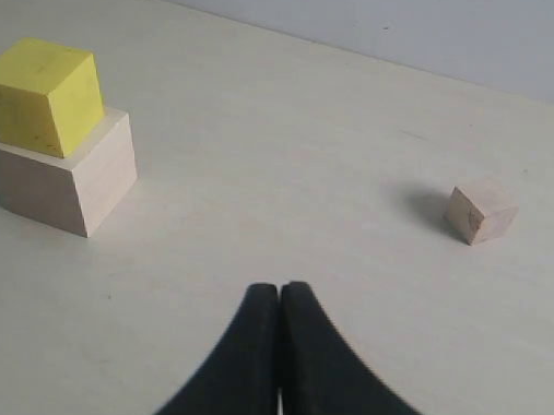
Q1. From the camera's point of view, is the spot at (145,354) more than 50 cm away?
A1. No.

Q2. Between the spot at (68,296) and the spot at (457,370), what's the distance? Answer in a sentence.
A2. I'd say 29.8 cm.

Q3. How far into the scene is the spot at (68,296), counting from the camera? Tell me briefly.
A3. Close to 42.3 cm.

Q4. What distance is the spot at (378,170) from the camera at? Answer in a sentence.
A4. The depth is 55.0 cm.

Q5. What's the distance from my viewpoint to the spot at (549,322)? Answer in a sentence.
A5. It's 44.1 cm away.

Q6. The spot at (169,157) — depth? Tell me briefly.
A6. About 54.0 cm from the camera.

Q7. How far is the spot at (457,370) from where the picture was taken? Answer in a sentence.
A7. That's 40.5 cm.

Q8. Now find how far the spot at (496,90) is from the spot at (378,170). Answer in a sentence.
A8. That's roughly 23.4 cm.

